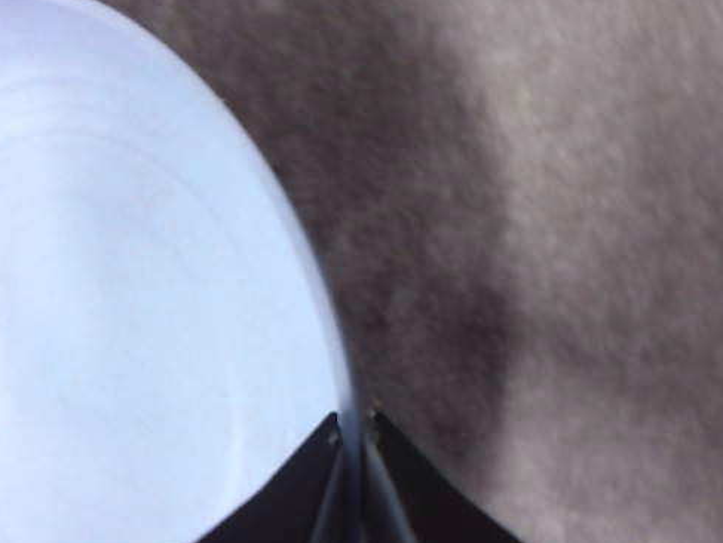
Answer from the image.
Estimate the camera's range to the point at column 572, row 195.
0.144 metres
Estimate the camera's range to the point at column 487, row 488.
0.153 metres
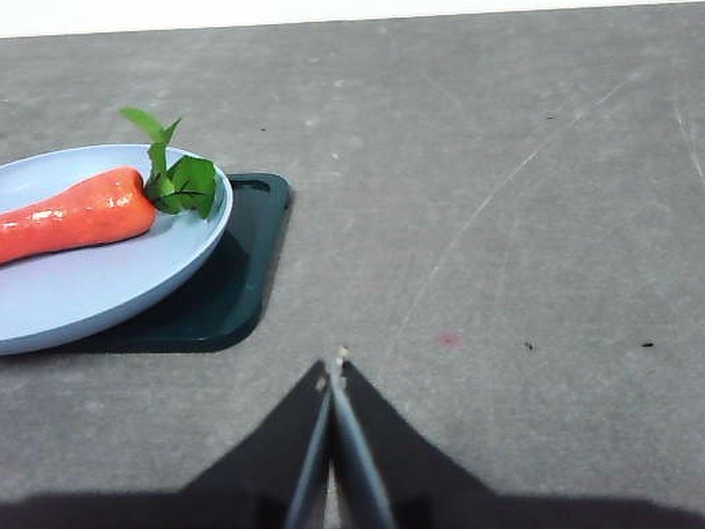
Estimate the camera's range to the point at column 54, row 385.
0.280 metres
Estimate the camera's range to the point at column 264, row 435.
0.094 metres
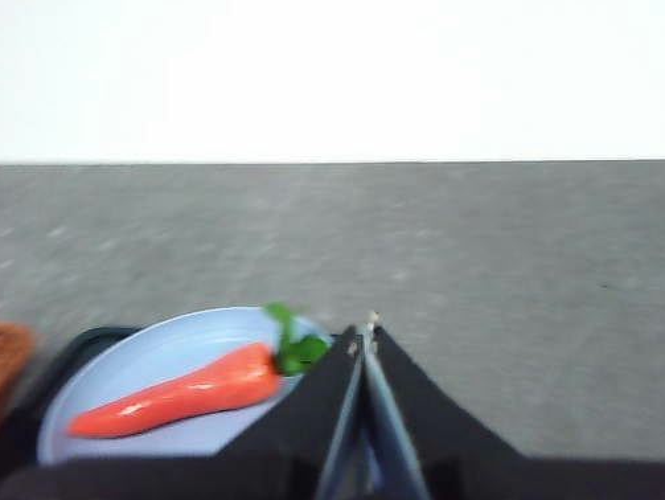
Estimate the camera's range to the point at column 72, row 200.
0.775 metres
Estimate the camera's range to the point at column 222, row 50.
0.759 metres
